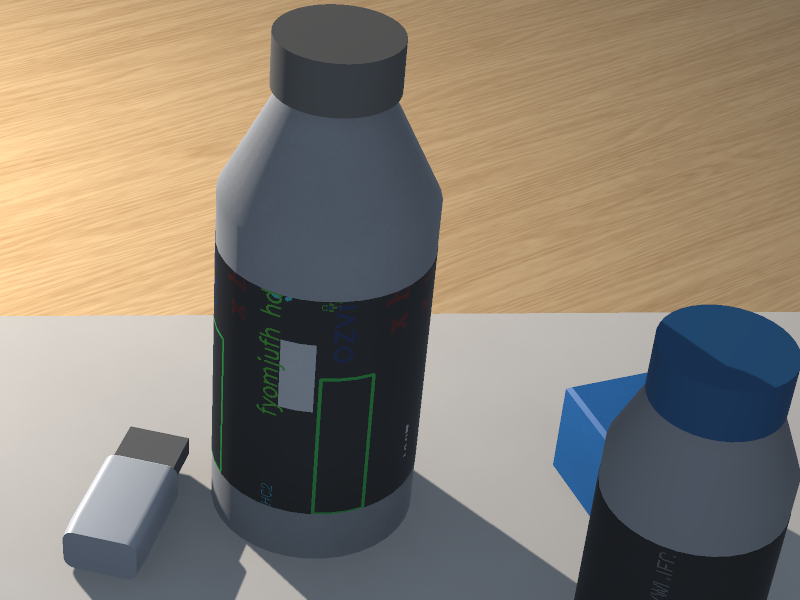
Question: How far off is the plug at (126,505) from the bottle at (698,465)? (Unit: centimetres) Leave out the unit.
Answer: 14.8

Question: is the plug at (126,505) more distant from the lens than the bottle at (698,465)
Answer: Yep.

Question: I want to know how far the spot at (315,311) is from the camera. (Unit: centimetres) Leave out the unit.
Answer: 36.9

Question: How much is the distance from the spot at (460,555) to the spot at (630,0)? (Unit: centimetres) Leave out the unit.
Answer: 115.5

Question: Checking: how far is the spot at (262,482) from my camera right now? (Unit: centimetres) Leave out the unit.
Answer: 40.1

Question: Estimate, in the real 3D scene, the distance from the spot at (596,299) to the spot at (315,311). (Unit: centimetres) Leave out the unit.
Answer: 74.1

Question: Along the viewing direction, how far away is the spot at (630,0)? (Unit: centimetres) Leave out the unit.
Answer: 150.3

